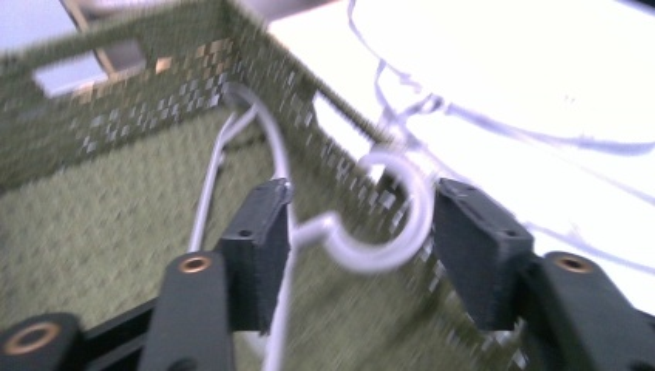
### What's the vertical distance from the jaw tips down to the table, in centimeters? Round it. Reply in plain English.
The tips are 15 centimetres up.

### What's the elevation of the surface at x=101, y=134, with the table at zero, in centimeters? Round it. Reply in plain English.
It's 3 centimetres up.

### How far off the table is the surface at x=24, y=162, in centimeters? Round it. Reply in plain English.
Its height is 3 centimetres.

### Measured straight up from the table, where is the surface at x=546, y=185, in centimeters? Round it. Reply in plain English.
It's 0 centimetres up.

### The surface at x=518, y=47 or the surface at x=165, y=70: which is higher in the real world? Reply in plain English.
The surface at x=165, y=70 is higher.

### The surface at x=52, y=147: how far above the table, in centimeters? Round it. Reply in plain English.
Its height is 3 centimetres.

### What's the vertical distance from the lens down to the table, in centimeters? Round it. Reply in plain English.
The camera is at 24 centimetres.

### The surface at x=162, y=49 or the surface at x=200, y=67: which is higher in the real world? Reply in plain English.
The surface at x=162, y=49 is higher.

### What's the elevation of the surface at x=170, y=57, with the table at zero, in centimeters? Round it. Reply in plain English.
It's 7 centimetres up.

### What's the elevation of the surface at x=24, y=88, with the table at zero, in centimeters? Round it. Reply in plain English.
Its height is 8 centimetres.

